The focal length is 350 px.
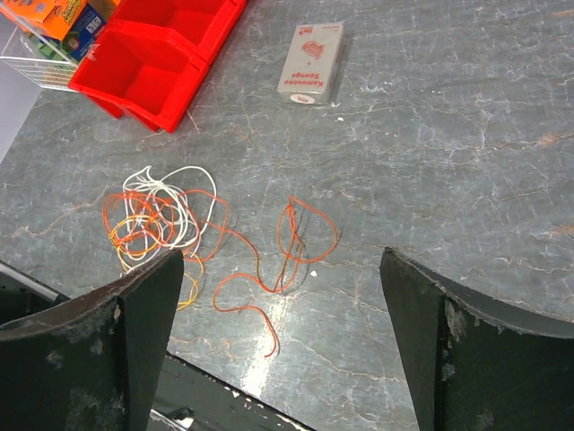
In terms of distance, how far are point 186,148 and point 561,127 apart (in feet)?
1.533

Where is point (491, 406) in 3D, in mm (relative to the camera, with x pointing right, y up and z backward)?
(43, -40, -73)

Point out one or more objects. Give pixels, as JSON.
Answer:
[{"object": "loose orange-red wire", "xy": [300, 238]}]

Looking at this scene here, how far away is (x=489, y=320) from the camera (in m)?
0.076

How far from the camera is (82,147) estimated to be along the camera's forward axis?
0.590m

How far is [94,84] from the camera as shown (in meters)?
0.548

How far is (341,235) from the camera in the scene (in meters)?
0.410

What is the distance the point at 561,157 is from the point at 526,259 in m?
0.118

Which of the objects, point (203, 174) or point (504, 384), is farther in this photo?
point (203, 174)

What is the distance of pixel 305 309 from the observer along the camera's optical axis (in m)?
0.396

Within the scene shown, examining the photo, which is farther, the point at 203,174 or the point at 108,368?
the point at 203,174

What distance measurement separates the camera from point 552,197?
1.167 ft

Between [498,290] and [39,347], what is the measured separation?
15.13 inches

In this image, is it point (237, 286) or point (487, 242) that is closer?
point (487, 242)

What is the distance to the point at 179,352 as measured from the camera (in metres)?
0.426

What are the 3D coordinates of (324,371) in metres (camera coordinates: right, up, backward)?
(0.041, -0.165, -0.370)

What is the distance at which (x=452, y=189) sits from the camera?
38.8 cm

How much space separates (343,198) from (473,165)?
0.487 feet
